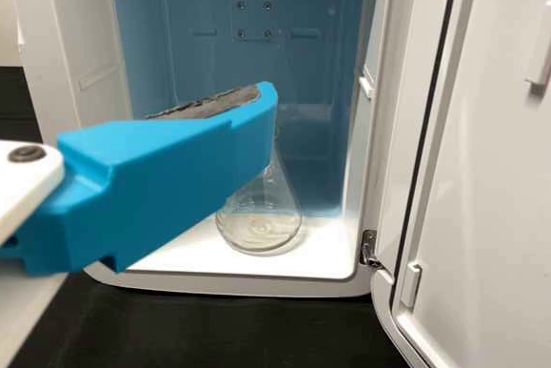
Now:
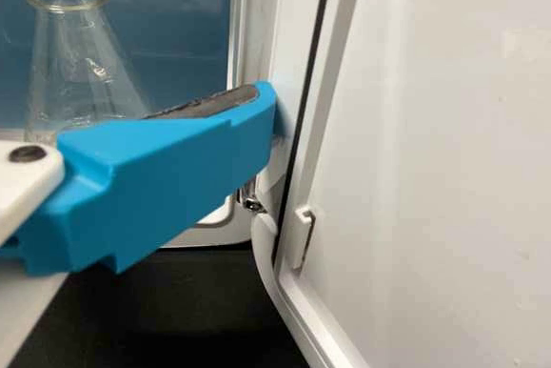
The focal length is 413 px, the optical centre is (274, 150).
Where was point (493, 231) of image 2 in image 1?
[528, 264]
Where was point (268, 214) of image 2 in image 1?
[386, 269]
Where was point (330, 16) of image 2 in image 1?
[426, 149]
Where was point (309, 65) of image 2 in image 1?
[414, 173]
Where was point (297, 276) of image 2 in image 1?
[410, 313]
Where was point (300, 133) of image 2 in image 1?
[409, 213]
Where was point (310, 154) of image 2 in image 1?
[417, 226]
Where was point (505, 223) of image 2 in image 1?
[533, 259]
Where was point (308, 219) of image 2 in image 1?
[417, 270]
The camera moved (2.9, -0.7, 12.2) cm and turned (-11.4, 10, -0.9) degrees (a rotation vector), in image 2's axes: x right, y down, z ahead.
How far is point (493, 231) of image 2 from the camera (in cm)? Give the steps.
Match in image 1: (528, 264)
Lens distortion: small
With the camera's turn undone = (528, 264) rotated by (11.4, -10, 0.9) degrees = (430, 176)
Disparity in x = 430 − 493 = -63 px
Pixels from centre = 430 − 274 = 156 px
Depth = (focal length × move right − pixels from centre × move ahead) / disparity = (413 × 2.9 − 156 × 12.2) / (-63) = (1197.7 − 1903.2) / (-63) = -705.5 / (-63) = 11.2 cm
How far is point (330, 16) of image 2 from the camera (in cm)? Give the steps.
Match in image 1: (426, 149)
Lens distortion: small
With the camera's turn undone = (426, 149) rotated by (11.4, -10, 0.9) degrees = (351, 69)
Disparity in y = 69 − 16 = 53 px
Pixels from centre = 69 − 150 = -81 px
Depth = (focal length × move down − pixels from centre × move ahead) / disparity = (413 × (-0.7) − (-81) × 12.2) / 53 = (-289.1 − (-988.2)) / 53 = 699.1 / 53 = 13.2 cm
